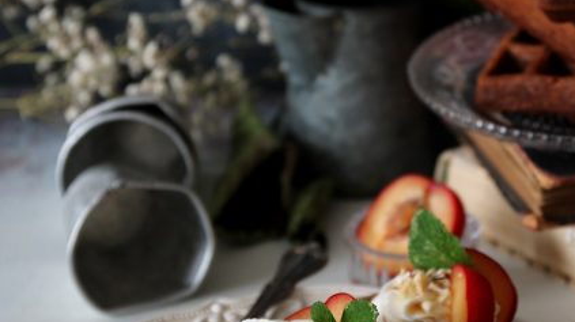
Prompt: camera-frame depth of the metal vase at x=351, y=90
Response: 105.8 cm.

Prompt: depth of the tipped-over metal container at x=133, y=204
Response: 98.9 cm.

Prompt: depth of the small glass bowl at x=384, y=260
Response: 96.9 cm.

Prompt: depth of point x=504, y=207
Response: 101.0 cm.

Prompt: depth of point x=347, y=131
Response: 107.1 cm.

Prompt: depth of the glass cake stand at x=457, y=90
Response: 99.6 cm.

